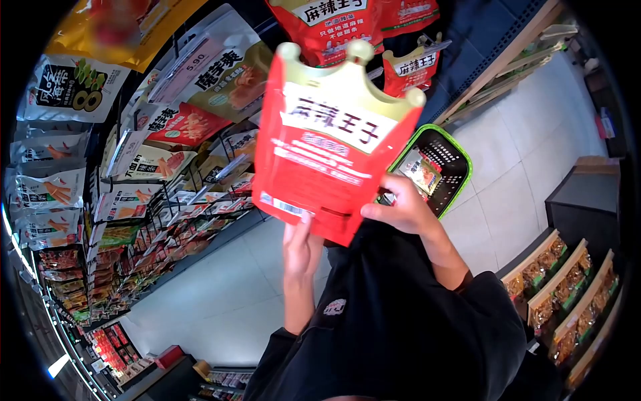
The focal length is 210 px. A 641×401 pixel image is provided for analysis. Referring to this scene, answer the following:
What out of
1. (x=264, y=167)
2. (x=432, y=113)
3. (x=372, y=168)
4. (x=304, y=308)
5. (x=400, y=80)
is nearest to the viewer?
(x=372, y=168)

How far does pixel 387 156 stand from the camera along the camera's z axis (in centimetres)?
24.0

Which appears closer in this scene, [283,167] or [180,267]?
[283,167]

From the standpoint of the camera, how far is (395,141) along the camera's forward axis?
0.23 meters

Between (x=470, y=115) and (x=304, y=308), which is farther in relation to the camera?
(x=470, y=115)

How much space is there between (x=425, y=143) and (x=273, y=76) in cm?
114.4

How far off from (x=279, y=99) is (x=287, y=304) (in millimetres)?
347

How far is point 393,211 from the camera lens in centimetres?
26.1

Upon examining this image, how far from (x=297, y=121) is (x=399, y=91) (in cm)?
57.8

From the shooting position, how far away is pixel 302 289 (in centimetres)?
35.1

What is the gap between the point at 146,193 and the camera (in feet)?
1.46

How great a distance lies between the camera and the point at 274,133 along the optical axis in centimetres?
24.2

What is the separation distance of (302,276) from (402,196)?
0.21 metres

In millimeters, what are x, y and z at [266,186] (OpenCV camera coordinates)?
(-75, -27, 296)

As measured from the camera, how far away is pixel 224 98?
0.32m

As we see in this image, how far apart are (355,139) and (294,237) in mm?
167

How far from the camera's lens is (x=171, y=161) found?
42.7 cm

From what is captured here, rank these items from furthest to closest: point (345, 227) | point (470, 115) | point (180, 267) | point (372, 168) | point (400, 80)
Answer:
point (180, 267) > point (470, 115) > point (400, 80) > point (345, 227) > point (372, 168)

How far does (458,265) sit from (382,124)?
29.1cm

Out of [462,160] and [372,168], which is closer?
[372,168]

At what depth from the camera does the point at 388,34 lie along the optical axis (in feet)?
1.12

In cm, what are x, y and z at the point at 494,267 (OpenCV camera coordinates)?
(142.8, 50.2, 114.7)

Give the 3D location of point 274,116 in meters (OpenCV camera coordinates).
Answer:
(-0.052, -0.106, 0.228)
